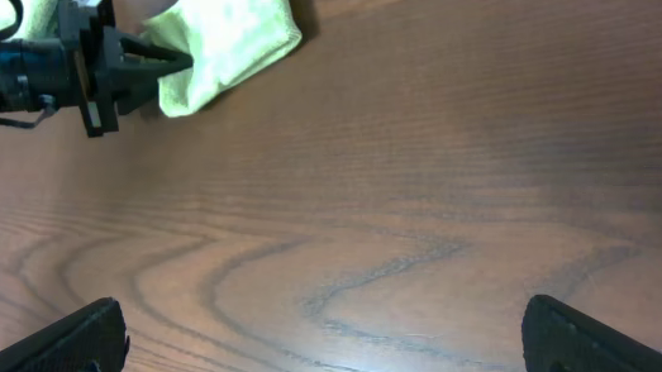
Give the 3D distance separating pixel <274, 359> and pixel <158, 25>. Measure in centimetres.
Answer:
30.7
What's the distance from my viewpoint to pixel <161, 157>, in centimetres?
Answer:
38.5
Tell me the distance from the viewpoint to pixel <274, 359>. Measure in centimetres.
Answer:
28.2
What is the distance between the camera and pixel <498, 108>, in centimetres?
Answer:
25.1
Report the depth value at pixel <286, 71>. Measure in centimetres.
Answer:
33.8
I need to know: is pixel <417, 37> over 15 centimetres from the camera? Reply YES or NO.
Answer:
YES
